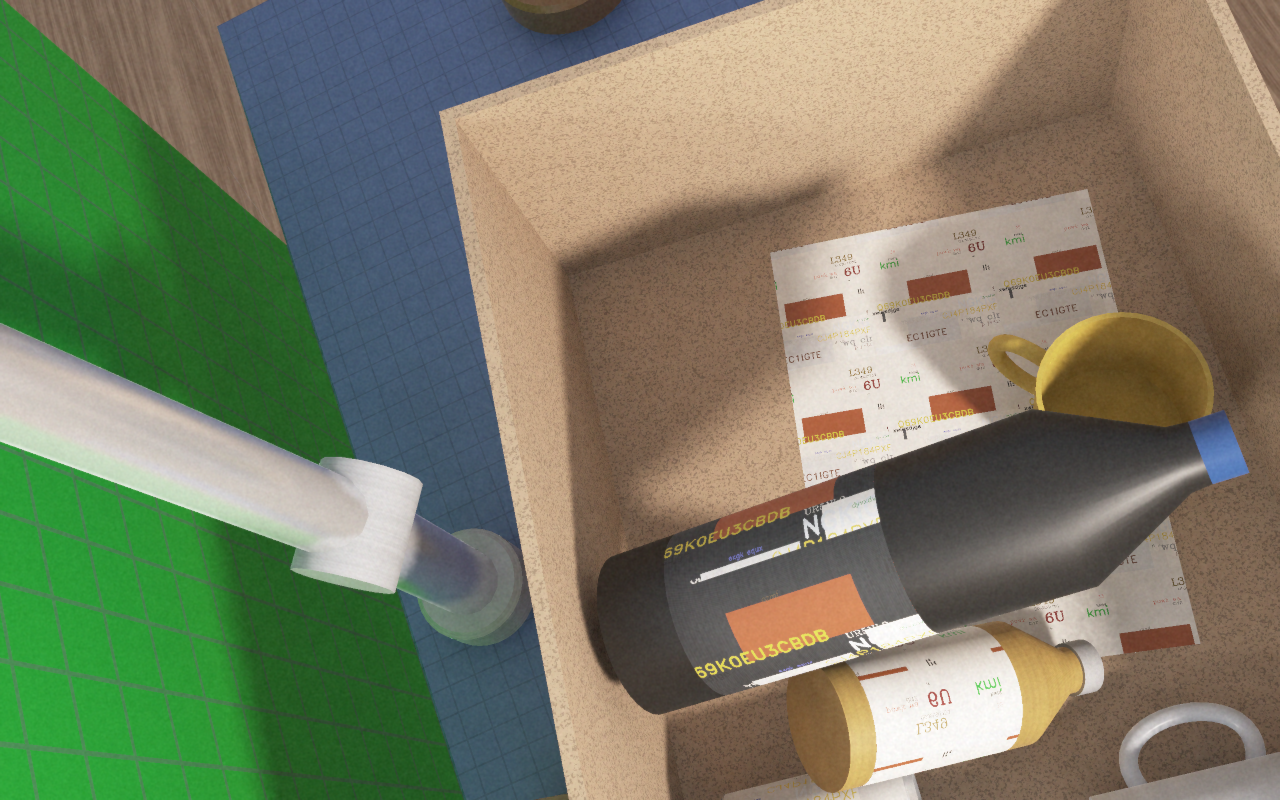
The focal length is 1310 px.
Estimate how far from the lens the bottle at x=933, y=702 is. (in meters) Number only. 0.669
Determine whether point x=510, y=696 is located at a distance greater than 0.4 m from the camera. Yes.
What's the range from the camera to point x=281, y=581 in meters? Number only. 1.002
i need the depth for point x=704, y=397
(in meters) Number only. 0.869
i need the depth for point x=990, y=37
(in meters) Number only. 0.763
